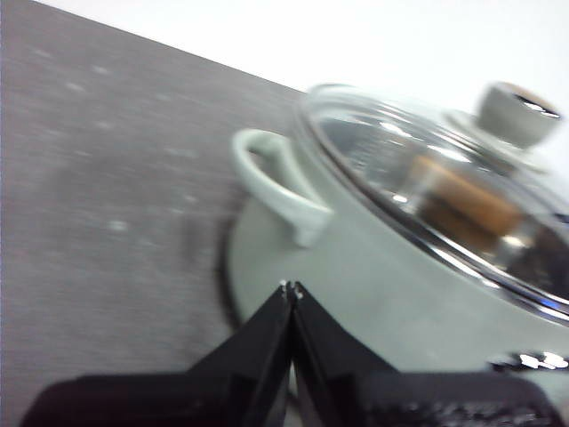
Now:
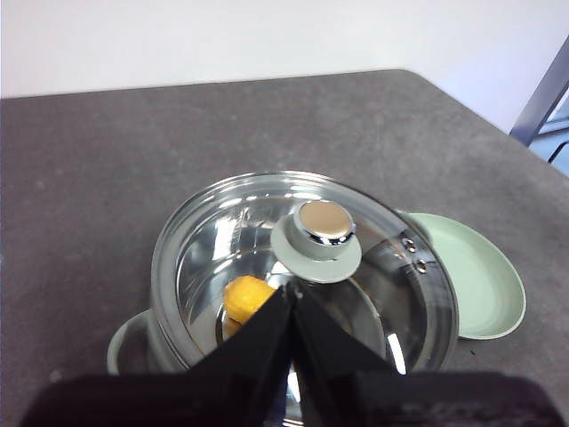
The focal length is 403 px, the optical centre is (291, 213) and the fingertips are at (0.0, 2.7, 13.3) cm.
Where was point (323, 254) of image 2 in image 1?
[525, 127]
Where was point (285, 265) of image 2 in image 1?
[474, 136]
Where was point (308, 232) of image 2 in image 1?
[516, 95]
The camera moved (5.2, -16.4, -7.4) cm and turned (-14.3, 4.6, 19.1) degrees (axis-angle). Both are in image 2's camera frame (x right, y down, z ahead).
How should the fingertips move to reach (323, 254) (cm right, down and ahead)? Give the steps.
Same point in image 1: (525, 127)
Lens distortion: small
Corrected for the turn = (525, 127) rotated by (14.3, -4.6, -19.1) degrees = (447, -54)
Shift in y = -54 − 254 = -308 px
Pixels from centre = -54 − 213 = -267 px
Depth = (focal length × move down − pixels from centre × move ahead) ÷ shift = (403 × (-16.4) − (-267) × (-7.4)) ÷ (-308) = (-6609.2 − 1975.8) ÷ (-308) = -8585 ÷ (-308) = 27.9 cm
Right of the camera = (x − centre x) × depth ÷ focal length = (323 − 291) × 27.9 ÷ 403 = 2.2 cm
Down from the camera = (y − centre y) × depth ÷ focal length = (254 − 213) × 27.9 ÷ 403 = 2.8 cm
Offset = (right, down, depth) − fingertips = (2.2, 2.8, 27.9) − (0.0, 2.7, 13.3) = (2.2, 0.1, 14.6) cm
Would closing now pinch that exact spot? no
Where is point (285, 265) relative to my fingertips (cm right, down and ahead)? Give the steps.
Same point in image 1: (474, 136)
Lens distortion: small
Corrected for the turn = (474, 136) rotated by (14.3, -4.6, -19.1) degrees = (398, -26)
Shift in y = -26 − 265 = -291 px
Pixels from centre = -26 − 213 = -239 px
Depth = (focal length × move down − pixels from centre × move ahead) ÷ shift = (403 × (-16.4) − (-239) × (-7.4)) ÷ (-291) = (-6609.2 − 1768.6) ÷ (-291) = -8377.8 ÷ (-291) = 28.8 cm
Right of the camera = (x − centre x) × depth ÷ focal length = (285 − 291) × 28.8 ÷ 403 = -0.4 cm
Down from the camera = (y − centre y) × depth ÷ focal length = (265 − 213) × 28.8 ÷ 403 = 3.7 cm
Offset = (right, down, depth) − fingertips = (-0.4, 3.7, 28.8) − (0.0, 2.7, 13.3) = (-0.4, 1.0, 15.5) cm
Would closing now pinch that exact spot? no
